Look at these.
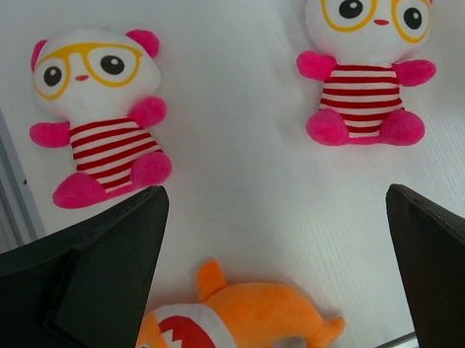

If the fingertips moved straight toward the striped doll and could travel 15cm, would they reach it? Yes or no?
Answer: no
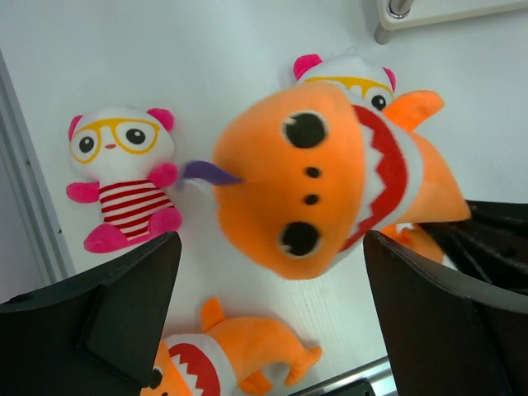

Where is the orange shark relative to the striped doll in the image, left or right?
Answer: right
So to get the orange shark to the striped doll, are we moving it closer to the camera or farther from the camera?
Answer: farther
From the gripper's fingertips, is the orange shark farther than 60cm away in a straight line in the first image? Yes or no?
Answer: no
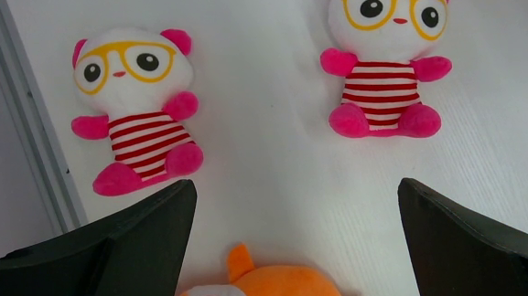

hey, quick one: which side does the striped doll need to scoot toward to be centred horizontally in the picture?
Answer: left
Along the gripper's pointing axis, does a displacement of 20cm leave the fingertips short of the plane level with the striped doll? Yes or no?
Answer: yes
